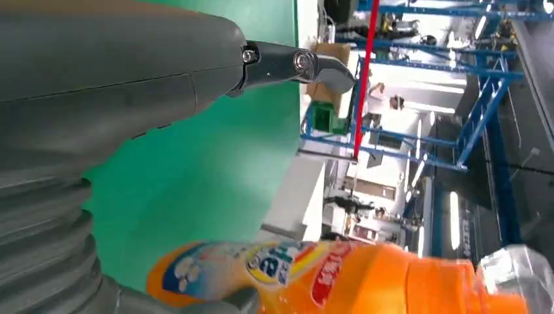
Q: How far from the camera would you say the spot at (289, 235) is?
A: Close to 1603 millimetres.
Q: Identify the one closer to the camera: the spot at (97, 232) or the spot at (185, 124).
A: I'd say the spot at (97, 232).
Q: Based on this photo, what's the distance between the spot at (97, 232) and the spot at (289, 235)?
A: Around 1341 millimetres, point to point.
